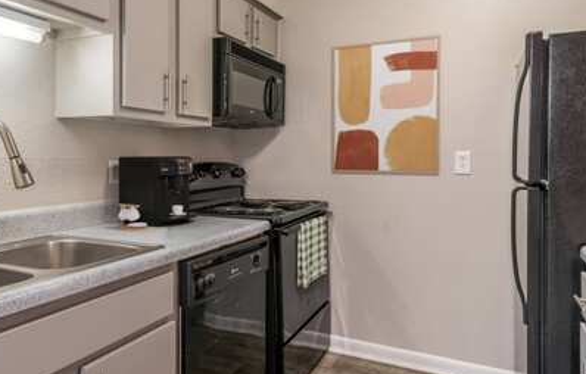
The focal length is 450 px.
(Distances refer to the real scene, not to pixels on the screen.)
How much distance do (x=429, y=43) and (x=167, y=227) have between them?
178 centimetres

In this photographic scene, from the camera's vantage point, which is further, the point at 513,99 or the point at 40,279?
the point at 513,99

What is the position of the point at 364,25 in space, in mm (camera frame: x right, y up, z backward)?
(429, 983, -2728)

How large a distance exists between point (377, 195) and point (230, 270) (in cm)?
127

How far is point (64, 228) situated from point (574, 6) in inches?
104

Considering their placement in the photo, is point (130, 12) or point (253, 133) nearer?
point (130, 12)

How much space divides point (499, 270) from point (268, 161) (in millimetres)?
1510

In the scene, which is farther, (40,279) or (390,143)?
(390,143)

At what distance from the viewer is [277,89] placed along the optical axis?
2.77 metres

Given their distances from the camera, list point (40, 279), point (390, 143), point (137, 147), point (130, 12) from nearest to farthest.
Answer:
point (40, 279)
point (130, 12)
point (137, 147)
point (390, 143)

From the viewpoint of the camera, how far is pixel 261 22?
2674 mm

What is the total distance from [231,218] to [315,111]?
3.44 ft

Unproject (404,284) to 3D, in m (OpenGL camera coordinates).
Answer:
(0.65, -0.58, -2.70)

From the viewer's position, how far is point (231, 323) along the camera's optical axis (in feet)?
5.88

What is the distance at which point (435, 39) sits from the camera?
2.56m

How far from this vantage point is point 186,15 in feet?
6.55

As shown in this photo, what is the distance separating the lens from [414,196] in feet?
8.68

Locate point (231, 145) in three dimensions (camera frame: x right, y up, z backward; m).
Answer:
(-0.43, 0.29, -3.05)

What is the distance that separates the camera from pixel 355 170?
2.76 m

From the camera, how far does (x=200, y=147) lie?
2703 millimetres

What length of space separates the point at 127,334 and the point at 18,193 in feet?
2.52

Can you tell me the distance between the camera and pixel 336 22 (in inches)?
110

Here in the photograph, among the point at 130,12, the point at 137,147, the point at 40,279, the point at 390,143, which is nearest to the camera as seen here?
the point at 40,279
